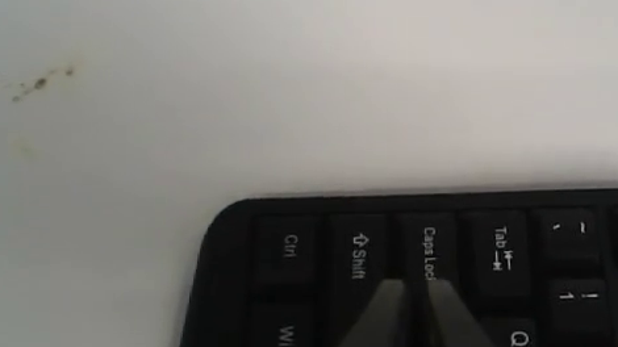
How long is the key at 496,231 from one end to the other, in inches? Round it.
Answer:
1
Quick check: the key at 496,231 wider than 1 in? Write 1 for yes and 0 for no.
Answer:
0
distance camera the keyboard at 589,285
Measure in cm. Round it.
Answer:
17
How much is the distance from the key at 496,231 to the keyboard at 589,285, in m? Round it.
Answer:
0.03
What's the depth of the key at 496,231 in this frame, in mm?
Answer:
173
